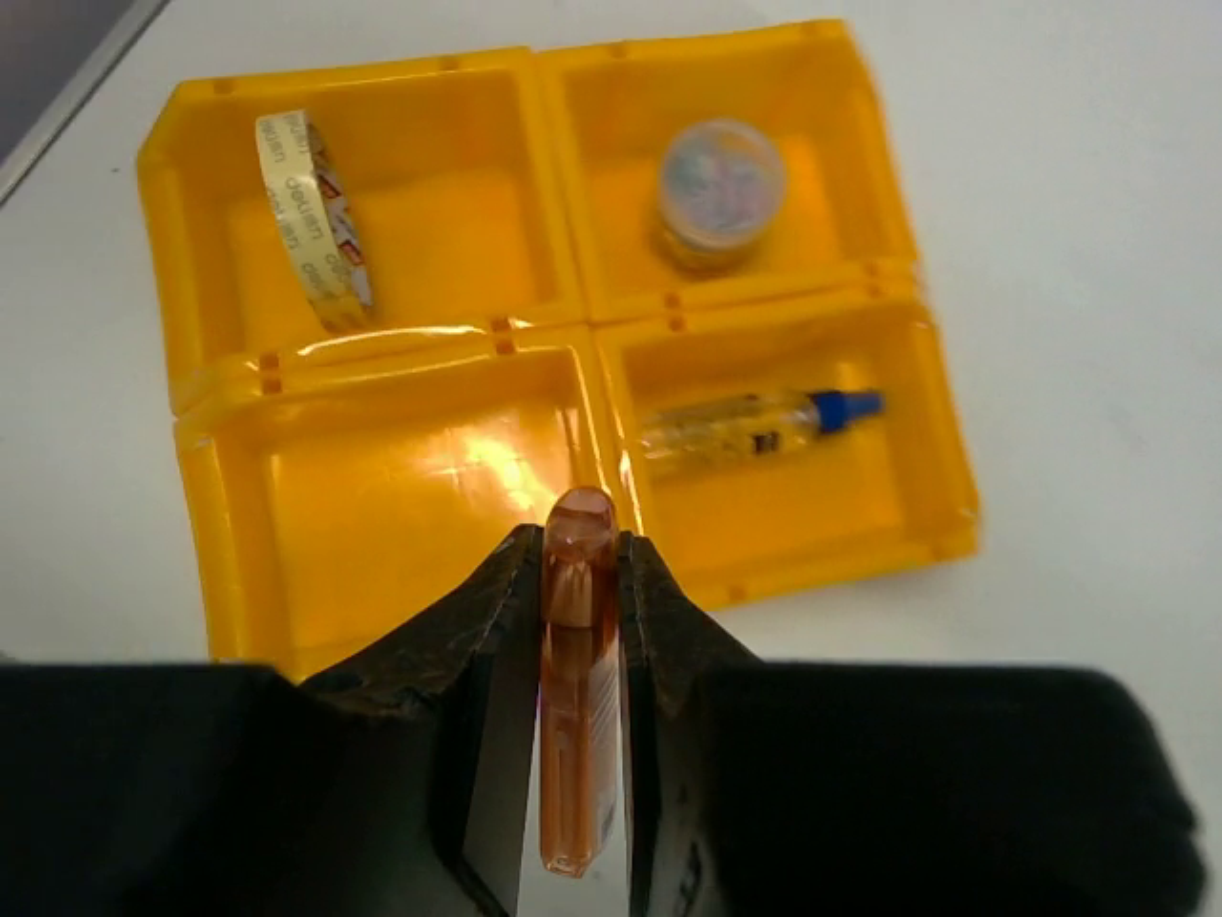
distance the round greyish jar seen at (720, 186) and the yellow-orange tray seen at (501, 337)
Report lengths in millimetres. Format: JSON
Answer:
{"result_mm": 135}
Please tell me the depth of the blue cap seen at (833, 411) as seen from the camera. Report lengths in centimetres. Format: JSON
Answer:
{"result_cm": 36.0}
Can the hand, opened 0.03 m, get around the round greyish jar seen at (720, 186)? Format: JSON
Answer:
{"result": false}
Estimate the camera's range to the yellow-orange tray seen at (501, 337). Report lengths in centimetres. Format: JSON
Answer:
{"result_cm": 29.1}
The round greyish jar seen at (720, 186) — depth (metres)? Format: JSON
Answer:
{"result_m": 0.347}
